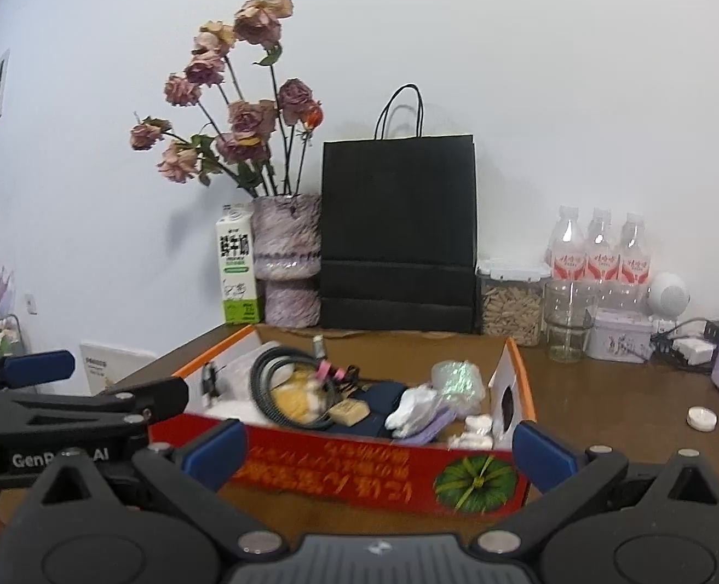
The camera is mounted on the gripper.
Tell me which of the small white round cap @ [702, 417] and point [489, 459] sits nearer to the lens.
Point [489, 459].
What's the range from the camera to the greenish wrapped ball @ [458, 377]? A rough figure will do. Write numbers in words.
Three hundred ninety-three millimetres.
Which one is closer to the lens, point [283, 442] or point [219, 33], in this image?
Point [283, 442].
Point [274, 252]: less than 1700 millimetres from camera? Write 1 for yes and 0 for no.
1
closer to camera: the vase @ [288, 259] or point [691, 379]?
Point [691, 379].
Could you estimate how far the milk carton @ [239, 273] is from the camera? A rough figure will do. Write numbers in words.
Seven hundred sixty-nine millimetres.
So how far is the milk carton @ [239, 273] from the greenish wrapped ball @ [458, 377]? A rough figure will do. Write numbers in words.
Five hundred seventeen millimetres.
